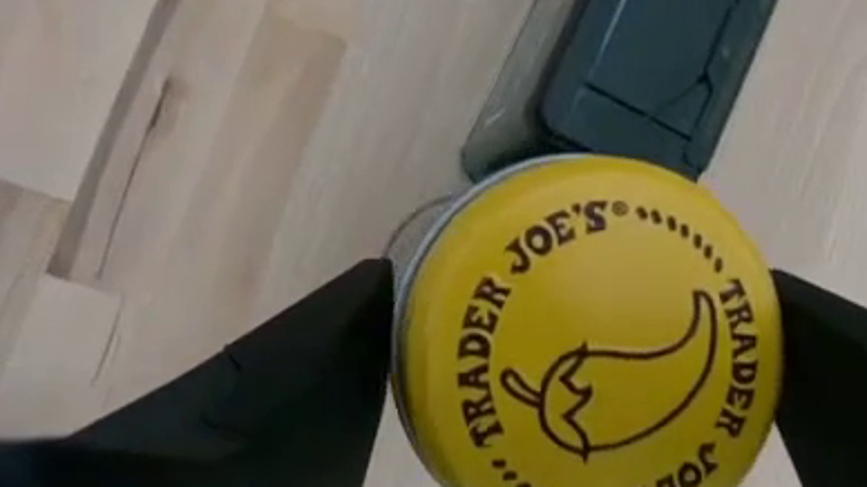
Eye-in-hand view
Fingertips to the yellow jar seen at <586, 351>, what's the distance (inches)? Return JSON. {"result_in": 0.9}
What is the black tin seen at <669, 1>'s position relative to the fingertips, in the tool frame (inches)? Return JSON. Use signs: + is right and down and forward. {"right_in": 0.6, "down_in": -1.6, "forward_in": 1.1}
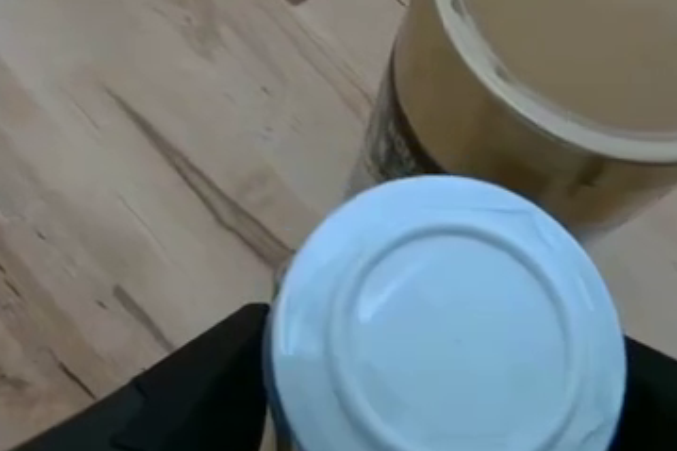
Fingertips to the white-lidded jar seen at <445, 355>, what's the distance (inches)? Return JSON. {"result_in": 1.5}
